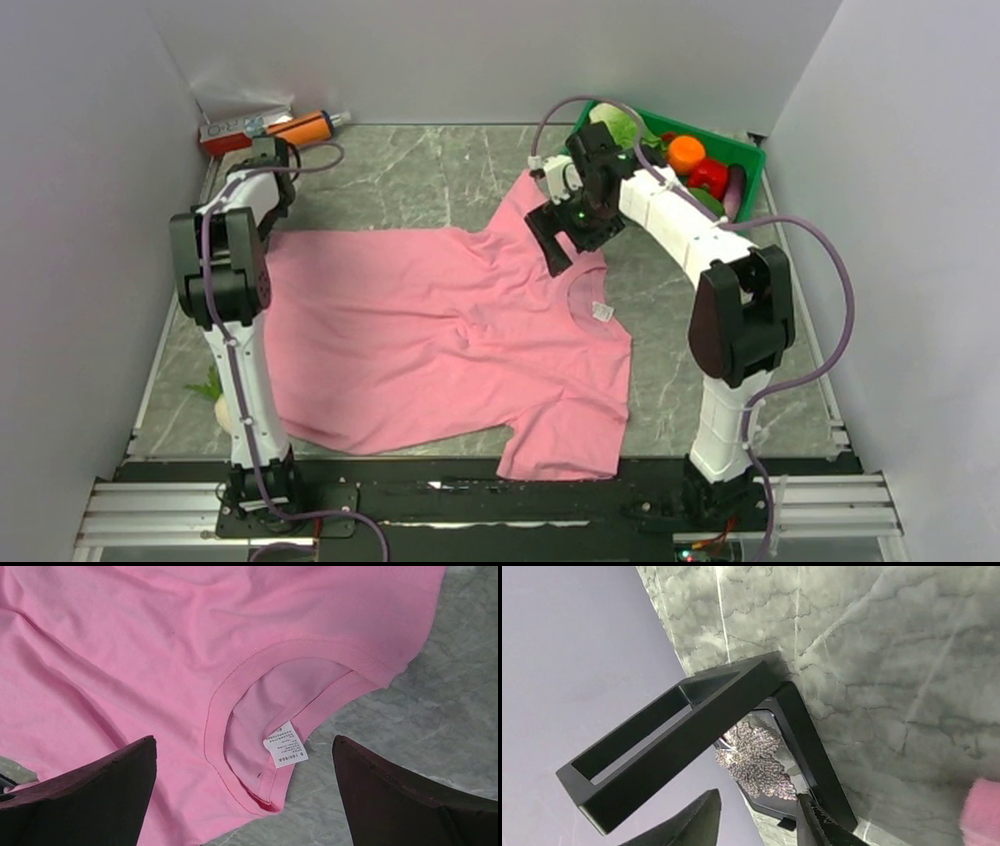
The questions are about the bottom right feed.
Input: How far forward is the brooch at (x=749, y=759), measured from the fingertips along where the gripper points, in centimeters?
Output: 1.5 cm
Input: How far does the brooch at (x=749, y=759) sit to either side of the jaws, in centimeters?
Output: 0.4 cm to the left
